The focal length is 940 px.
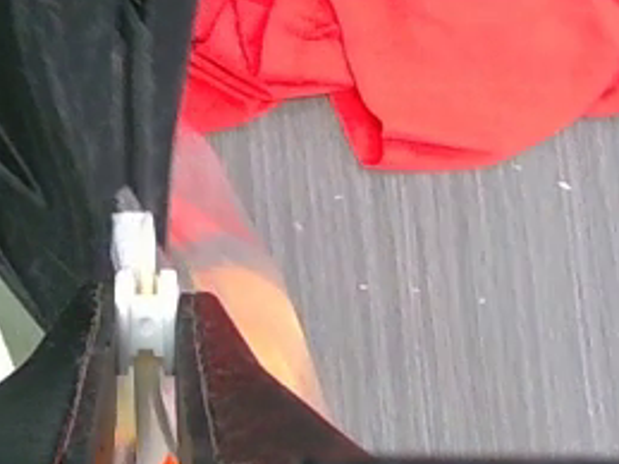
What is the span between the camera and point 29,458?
0.257ft

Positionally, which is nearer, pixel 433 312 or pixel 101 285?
pixel 101 285

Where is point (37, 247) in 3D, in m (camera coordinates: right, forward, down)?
(-0.048, 0.160, 0.003)

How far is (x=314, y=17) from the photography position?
0.422m

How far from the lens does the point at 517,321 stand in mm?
479

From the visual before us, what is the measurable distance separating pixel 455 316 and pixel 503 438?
6.3cm

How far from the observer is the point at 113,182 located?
14.7 cm

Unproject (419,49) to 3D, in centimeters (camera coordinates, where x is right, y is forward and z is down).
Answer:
(4.9, 43.9, -8.4)

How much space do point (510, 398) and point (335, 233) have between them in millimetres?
119

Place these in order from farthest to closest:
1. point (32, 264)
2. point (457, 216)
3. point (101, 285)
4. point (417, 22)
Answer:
point (457, 216)
point (417, 22)
point (32, 264)
point (101, 285)

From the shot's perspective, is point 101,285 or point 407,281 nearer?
point 101,285

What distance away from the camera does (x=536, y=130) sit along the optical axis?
0.480 meters

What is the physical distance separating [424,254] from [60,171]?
0.330m

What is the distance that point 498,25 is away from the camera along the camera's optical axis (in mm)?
450

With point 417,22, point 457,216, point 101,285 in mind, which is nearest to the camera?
point 101,285

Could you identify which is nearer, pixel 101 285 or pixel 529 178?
pixel 101 285

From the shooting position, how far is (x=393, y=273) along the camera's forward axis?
45.3 centimetres

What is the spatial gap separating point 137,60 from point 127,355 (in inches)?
1.77

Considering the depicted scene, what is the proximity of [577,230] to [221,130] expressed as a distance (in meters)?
0.194

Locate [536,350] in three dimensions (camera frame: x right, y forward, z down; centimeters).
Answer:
(10.8, 48.2, 5.7)

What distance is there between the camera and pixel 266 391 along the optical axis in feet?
0.327

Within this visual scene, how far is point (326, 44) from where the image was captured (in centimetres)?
42.7
